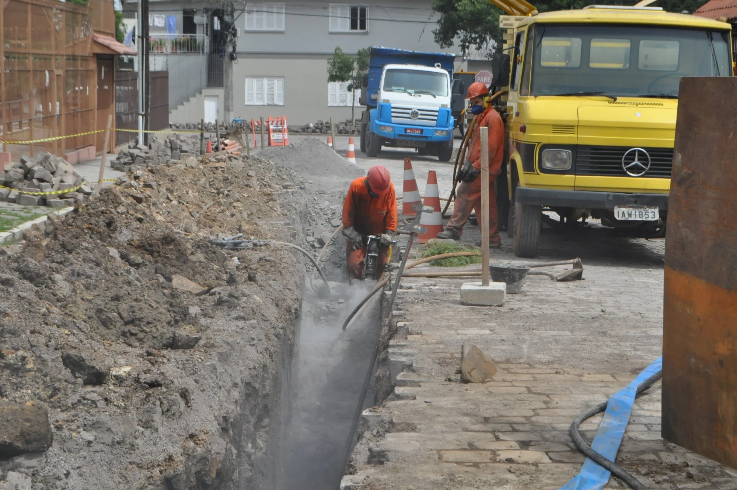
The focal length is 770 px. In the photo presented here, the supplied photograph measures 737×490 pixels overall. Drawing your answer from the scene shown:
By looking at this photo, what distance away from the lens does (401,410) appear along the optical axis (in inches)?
161

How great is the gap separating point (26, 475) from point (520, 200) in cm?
579

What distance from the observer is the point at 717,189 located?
3125mm

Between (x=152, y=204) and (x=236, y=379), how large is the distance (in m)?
5.56

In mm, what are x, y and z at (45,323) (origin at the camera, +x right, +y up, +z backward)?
(-2050, -494, -4883)

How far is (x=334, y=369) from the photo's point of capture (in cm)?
760

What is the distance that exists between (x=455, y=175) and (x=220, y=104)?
3188 cm

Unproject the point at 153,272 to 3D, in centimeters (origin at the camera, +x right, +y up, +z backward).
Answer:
(-196, -25, -701)

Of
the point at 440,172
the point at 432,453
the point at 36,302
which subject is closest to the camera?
the point at 432,453

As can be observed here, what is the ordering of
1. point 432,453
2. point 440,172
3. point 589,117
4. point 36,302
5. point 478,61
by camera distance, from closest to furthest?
point 432,453, point 36,302, point 589,117, point 440,172, point 478,61

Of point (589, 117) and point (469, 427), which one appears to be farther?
point (589, 117)

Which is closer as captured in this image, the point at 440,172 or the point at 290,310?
the point at 290,310

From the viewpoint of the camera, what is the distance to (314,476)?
6.07 meters

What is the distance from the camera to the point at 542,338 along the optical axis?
548 cm

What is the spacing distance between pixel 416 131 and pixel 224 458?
17635 millimetres

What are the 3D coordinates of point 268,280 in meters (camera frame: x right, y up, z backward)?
(-0.97, -0.34, -7.46)

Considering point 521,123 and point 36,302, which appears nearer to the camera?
point 36,302

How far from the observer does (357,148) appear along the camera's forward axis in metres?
27.7

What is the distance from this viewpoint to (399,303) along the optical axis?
651 cm

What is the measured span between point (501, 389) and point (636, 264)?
5.00 metres

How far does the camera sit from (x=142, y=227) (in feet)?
27.8

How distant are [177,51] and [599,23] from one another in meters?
35.5

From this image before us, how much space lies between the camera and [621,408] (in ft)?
13.1
